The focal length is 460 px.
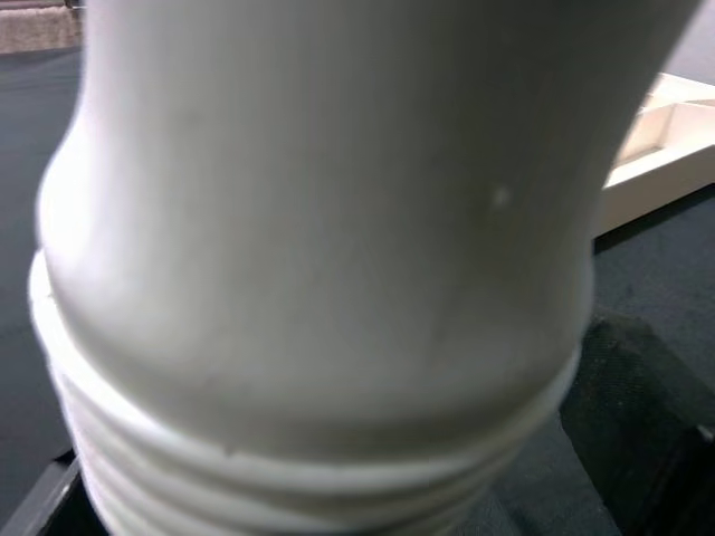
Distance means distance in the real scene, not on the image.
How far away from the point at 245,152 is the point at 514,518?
138 millimetres

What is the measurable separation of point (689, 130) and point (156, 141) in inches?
14.22

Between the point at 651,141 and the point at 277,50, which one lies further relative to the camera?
the point at 651,141

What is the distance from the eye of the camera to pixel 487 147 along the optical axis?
0.192ft

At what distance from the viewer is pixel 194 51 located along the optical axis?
0.06 metres

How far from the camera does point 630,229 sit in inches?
10.50

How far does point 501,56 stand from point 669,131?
0.35m

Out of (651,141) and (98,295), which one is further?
(651,141)

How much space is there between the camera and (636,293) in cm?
22.5

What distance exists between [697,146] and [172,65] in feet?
1.11

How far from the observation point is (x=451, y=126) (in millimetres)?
53

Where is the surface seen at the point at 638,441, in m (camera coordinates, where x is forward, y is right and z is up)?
(0.069, 0.042, -0.027)

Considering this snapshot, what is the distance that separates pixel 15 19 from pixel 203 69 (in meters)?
0.96

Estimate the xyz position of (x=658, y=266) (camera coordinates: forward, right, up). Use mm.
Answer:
(240, 158, 1)

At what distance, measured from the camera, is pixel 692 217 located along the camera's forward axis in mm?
276

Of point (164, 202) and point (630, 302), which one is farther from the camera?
point (630, 302)

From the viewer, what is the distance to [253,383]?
0.180 ft

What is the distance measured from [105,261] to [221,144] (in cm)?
2.4

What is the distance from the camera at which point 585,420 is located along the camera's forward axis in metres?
0.08

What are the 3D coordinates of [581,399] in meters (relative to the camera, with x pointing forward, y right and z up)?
(0.082, 0.040, -0.024)

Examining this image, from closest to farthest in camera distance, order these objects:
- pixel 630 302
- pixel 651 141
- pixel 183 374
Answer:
pixel 183 374
pixel 630 302
pixel 651 141

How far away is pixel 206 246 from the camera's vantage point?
0.05 metres

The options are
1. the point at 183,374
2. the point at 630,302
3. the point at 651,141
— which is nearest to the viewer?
the point at 183,374
